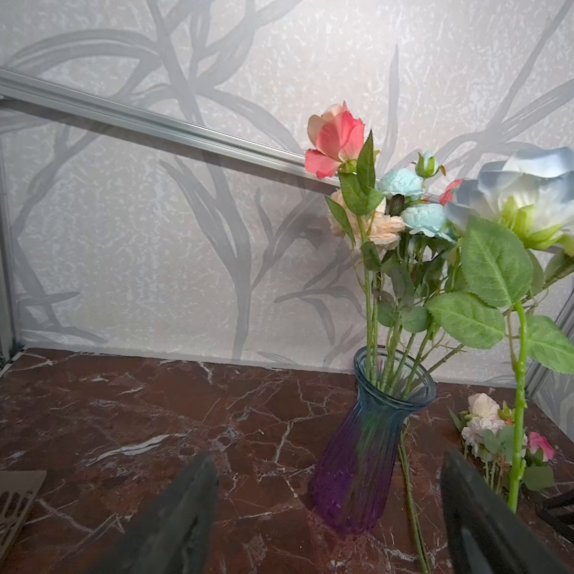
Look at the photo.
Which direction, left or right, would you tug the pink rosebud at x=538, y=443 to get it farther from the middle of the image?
Right

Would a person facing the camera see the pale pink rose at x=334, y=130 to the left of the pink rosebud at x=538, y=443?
No

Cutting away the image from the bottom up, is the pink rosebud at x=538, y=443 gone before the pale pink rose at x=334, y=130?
Yes

